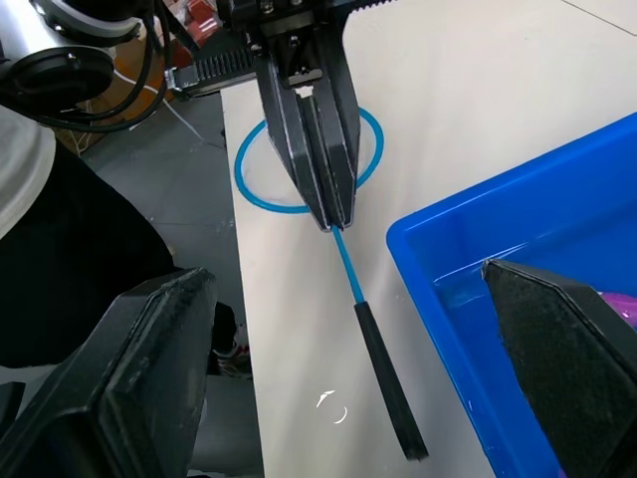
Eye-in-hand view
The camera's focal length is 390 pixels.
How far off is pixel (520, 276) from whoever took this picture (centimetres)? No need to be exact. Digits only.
9
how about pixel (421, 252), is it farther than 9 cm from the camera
yes
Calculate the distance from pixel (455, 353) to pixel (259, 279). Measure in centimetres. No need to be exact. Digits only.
21
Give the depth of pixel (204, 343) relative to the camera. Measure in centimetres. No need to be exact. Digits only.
9
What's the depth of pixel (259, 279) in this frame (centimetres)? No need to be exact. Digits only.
34
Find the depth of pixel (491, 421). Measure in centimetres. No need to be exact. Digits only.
14
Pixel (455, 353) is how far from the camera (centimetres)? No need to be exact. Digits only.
16
